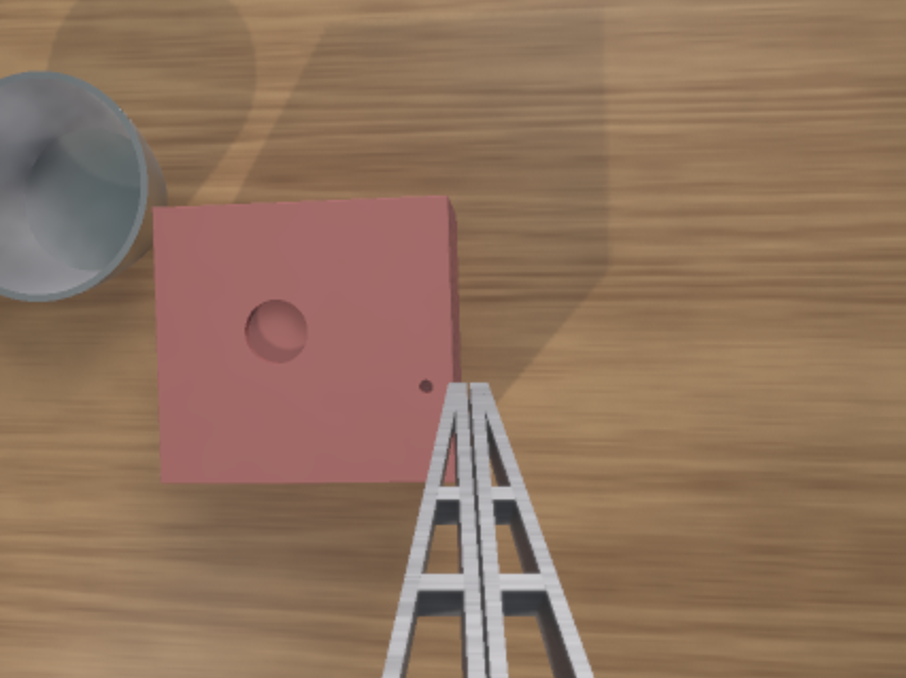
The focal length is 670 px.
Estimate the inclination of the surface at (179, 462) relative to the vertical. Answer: 90 deg.
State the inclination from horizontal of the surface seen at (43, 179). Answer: 0 deg.
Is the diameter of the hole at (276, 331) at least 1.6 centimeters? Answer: Yep.
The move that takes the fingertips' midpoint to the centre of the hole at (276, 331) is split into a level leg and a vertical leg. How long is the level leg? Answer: 8.7 centimeters.
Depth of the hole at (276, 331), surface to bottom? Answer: 0.5 centimeters.
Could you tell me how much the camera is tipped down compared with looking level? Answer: 85 deg.
